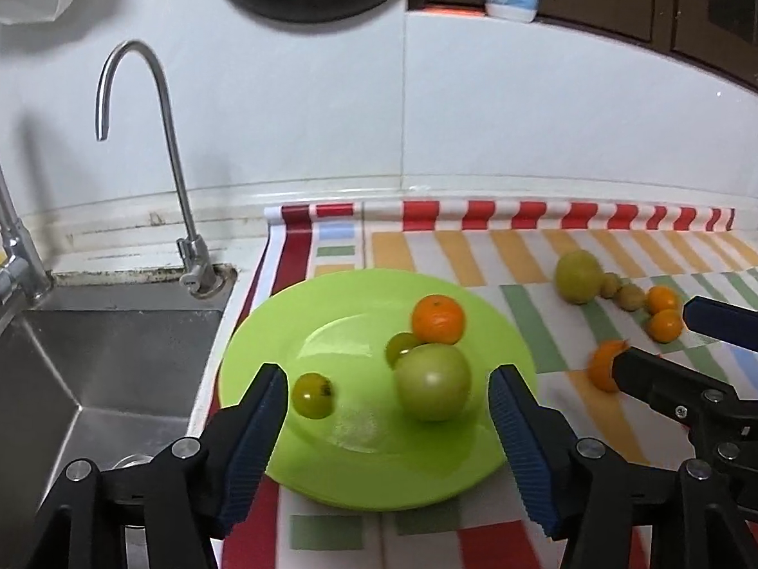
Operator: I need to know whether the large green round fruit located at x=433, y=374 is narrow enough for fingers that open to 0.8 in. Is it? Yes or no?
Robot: no
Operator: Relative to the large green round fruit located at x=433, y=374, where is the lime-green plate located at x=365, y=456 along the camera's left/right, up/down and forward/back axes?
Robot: left 1.6 in, then down 1.9 in, then back 0.3 in
